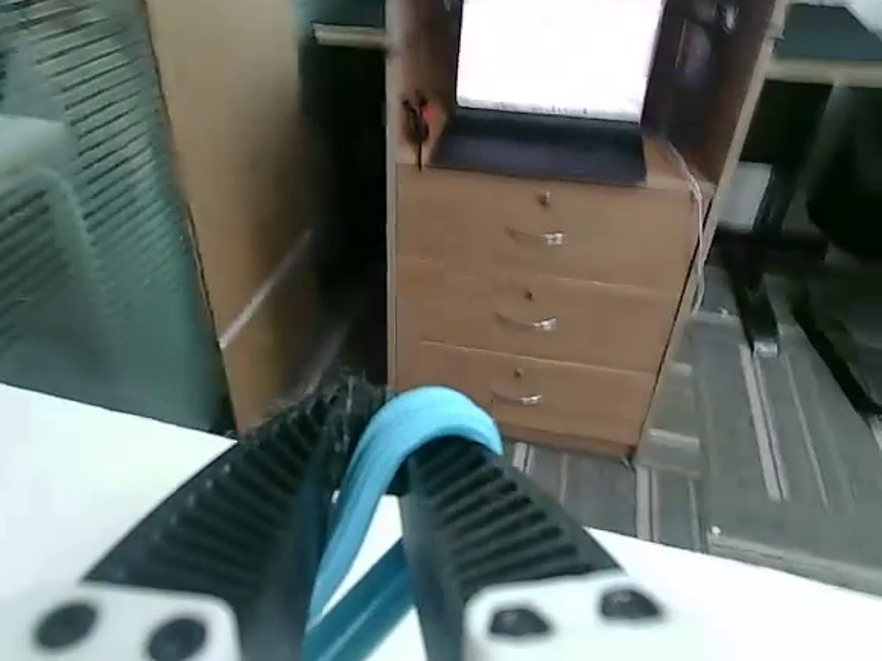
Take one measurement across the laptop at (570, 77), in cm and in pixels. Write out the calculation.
Physical size ≈ 34.2 cm
Edges: (458, 66), (646, 86)
Apparent size = √((646 − 458)² + (86 − 66)²) = 189 px
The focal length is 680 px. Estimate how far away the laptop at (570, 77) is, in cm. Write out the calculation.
Distance from the camera = focal length × physical size / apparent size = 680 × 34.2 / 189 = 123.0 cm
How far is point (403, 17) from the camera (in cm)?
114.2
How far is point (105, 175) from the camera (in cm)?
106.4
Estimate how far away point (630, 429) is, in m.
1.461
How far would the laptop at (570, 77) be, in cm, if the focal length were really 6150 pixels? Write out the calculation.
Distance from the camera = focal length × physical size / apparent size = 6150 × 34.2 / 189 = 1112.9 cm
